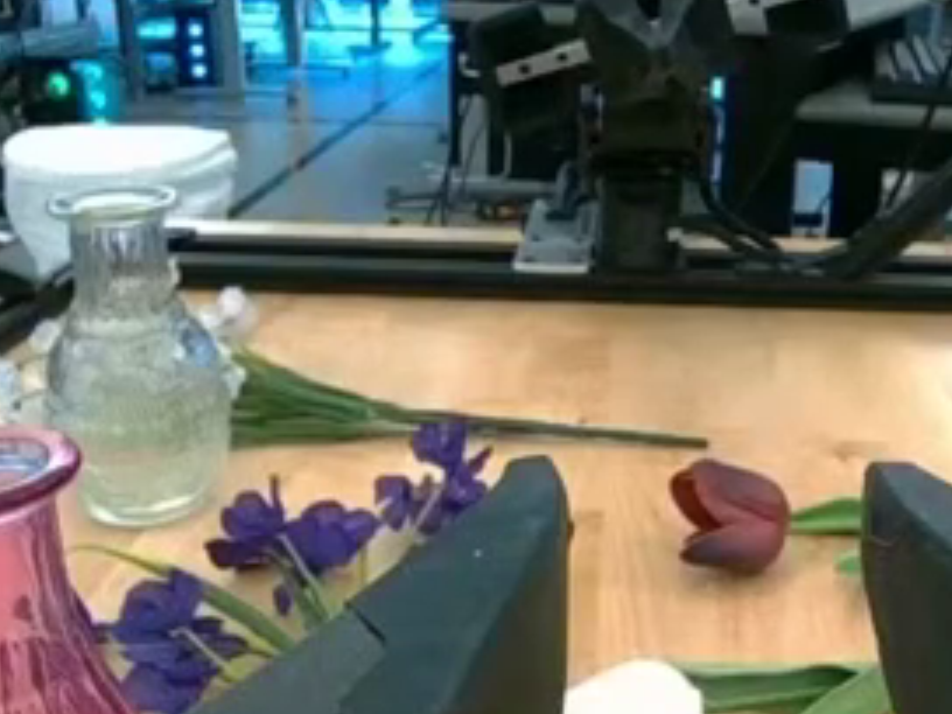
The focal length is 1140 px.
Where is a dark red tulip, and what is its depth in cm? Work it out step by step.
Position in the image: (729, 498)
Endpoints: (676, 507), (786, 528)
Apparent size = √((786 − 676)² + (528 − 507)²) = 112 px
Physical size ≈ 4.4 cm
Depth = focal length × physical size / apparent size = 1140 × 4.4 / 112 = 44.8 cm
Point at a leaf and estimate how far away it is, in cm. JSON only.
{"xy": [845, 712], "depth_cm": 35.6}
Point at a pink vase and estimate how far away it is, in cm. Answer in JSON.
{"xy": [15, 600], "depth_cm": 21.4}
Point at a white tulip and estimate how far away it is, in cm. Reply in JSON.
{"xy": [635, 705], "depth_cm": 32.9}
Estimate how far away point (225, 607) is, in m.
0.370
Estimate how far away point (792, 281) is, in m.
0.747
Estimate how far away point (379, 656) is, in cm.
6.9
